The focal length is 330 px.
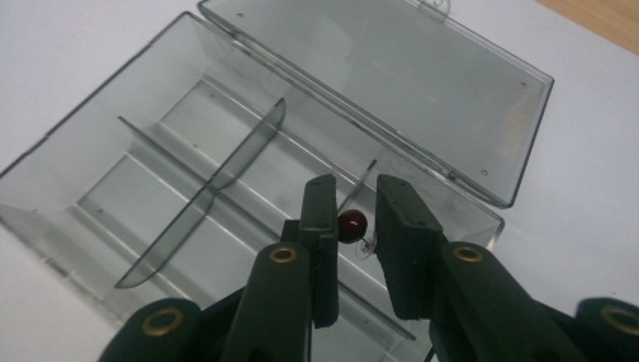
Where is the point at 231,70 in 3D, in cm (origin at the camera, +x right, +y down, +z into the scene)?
(-5.1, -6.5, 19.1)

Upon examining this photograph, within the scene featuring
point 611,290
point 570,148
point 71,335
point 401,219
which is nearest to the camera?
point 401,219

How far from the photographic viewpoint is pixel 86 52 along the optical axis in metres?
0.21

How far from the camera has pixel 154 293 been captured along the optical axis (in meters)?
0.17

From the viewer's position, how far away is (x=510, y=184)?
0.617ft

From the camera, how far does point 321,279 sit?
71 mm

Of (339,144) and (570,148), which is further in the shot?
(570,148)

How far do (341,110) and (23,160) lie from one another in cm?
13.8

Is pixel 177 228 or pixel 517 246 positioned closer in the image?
pixel 177 228

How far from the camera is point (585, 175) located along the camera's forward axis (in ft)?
0.65

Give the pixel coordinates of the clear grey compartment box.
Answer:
(189,189)

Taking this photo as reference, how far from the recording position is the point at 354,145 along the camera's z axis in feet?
0.56

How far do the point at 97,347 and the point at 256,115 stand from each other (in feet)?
0.47

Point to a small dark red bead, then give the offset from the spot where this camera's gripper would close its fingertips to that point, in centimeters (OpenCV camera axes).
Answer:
[353, 222], offset (0.0, 0.4, -2.7)

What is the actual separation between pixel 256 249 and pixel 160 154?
78 mm

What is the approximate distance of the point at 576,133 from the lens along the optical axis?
0.21m

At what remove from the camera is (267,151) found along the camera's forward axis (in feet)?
0.62

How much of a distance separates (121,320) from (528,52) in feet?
0.96

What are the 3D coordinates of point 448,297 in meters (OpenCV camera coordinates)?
(0.025, 0.023, 0.063)
